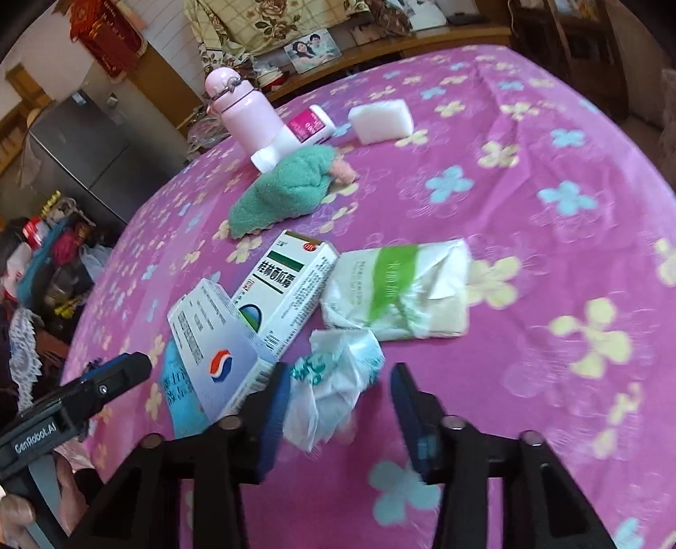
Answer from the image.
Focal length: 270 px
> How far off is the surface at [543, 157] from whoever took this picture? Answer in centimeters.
16.3 centimeters
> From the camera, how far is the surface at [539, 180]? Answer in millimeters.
154 millimeters
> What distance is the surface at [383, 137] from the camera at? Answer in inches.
10.4 inches
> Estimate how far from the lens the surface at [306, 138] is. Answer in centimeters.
30.9 centimeters
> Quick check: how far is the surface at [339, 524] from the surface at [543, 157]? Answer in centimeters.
28.7 centimeters
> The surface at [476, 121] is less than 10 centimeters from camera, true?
no
